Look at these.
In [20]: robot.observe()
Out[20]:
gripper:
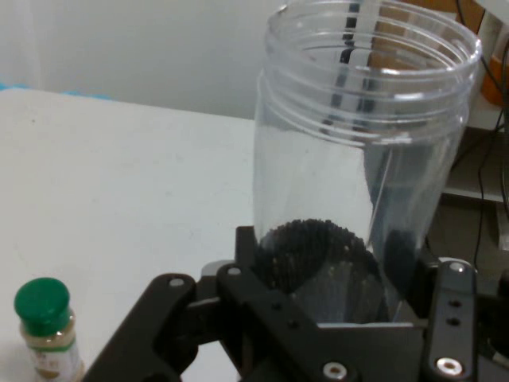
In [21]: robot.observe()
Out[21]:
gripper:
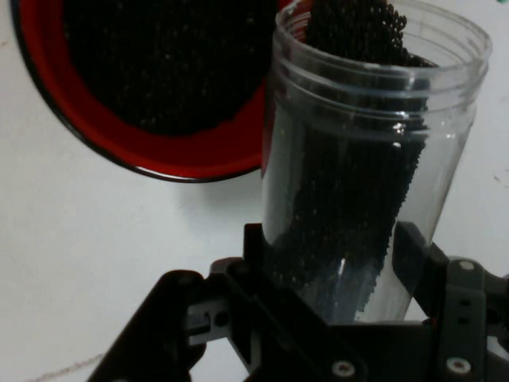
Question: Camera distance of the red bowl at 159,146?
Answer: 25.6 cm

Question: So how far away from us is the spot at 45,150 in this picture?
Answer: 28.0 cm

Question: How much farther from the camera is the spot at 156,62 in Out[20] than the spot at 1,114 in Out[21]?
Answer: 79.0 cm

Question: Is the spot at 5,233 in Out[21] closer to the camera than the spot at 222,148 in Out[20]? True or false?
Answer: true

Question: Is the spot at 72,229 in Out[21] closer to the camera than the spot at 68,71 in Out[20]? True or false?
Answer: true

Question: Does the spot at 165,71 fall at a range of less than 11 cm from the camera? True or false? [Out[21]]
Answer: false

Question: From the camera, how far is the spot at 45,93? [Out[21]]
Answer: 21.4 cm

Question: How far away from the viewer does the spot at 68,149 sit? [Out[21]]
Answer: 28.4 cm

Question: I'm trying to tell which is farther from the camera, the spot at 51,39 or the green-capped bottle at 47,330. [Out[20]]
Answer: the spot at 51,39

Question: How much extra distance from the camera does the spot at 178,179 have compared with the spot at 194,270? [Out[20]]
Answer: 13.0 cm

